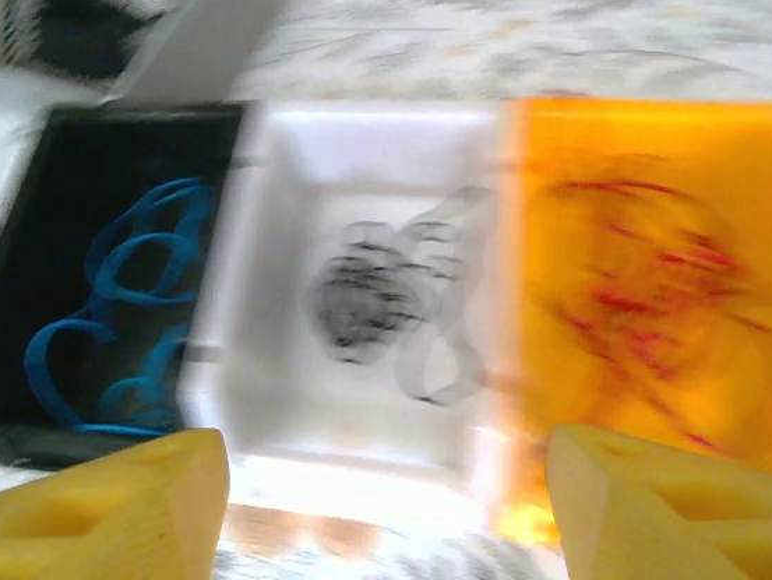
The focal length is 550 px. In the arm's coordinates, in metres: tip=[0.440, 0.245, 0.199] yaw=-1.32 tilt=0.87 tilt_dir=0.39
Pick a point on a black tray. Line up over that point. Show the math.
Black tray: pixel (0, 315)
Spot straight below the gripper: (442, 473)
Gap right in the image: about -0.202 m
Gap up in the image: about 0.070 m
Image right, in the arm's axes = (cos(yaw), sin(yaw)) = (cos(-1.32), sin(-1.32)) = (0.248, -0.969)
Image up, in the arm's axes = (-sin(yaw), cos(yaw)) = (0.969, 0.248)
Move = gap right * image right + gap up * image up = -0.202 * (0.248, -0.969) + 0.070 * (0.969, 0.248) = (0.018, 0.213) m
New position = tip + move = (0.440, 0.245) + (0.018, 0.213) = (0.458, 0.458) m
Length of the move = sqrt(0.018^2 + 0.213^2) = 0.214 m
Already lined up (within 0.02 m)? 0.214 >= 0.02, so no
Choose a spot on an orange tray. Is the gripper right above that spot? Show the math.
Orange tray: pixel (656, 161)
Spot straight below the gripper: (442, 473)
Gap right in the image: about 0.108 m
Gap up in the image: about 0.132 m
Image right, in the arm's axes = (cos(yaw), sin(yaw)) = (cos(-1.32), sin(-1.32)) = (0.248, -0.969)
Image up, in the arm's axes = (-sin(yaw), cos(yaw)) = (0.969, 0.248)
Move = gap right * image right + gap up * image up = 0.108 * (0.248, -0.969) + 0.132 * (0.969, 0.248) = (0.155, -0.072) m
New position = tip + move = (0.440, 0.245) + (0.155, -0.072) = (0.595, 0.173) m
Length of the move = sqrt(0.155^2 + (-0.072)^2) = 0.171 m
Lined up (within 0.02 m)? 0.171 >= 0.02, so no
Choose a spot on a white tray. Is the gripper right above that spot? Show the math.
White tray: pixel (349, 154)
Spot straight below the gripper: (442, 473)
Gap right in the image: about -0.039 m
Gap up in the image: about 0.154 m
Image right, in the arm's axes = (cos(yaw), sin(yaw)) = (cos(-1.32), sin(-1.32)) = (0.248, -0.969)
Image up, in the arm's axes = (-sin(yaw), cos(yaw)) = (0.969, 0.248)
Move = gap right * image right + gap up * image up = -0.039 * (0.248, -0.969) + 0.154 * (0.969, 0.248) = (0.140, 0.076) m
New position = tip + move = (0.440, 0.245) + (0.140, 0.076) = (0.580, 0.321) m
Length of the move = sqrt(0.140^2 + 0.076^2) = 0.159 m
Lined up (within 0.02 m)? 0.159 >= 0.02, so no
